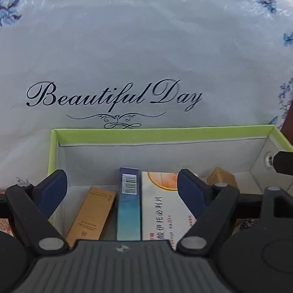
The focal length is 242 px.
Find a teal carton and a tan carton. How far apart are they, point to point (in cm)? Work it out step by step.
Teal carton: pixel (128, 207), depth: about 22.8 cm
Tan carton: pixel (91, 215), depth: about 22.8 cm
Difference across the image: about 3.9 cm
Depth difference = 22.8 - 22.8 = 0.0 cm
Distance = sqrt(difference across the image^2 + depth difference^2) = sqrt(3.9^2 + 0.0^2) = 3.9 cm
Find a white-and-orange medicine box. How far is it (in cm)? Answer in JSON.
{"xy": [159, 207], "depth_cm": 22.6}
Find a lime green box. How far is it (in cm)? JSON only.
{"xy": [157, 132], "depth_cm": 25.4}
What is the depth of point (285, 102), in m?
0.270
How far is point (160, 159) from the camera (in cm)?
27.4
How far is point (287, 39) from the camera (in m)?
0.220
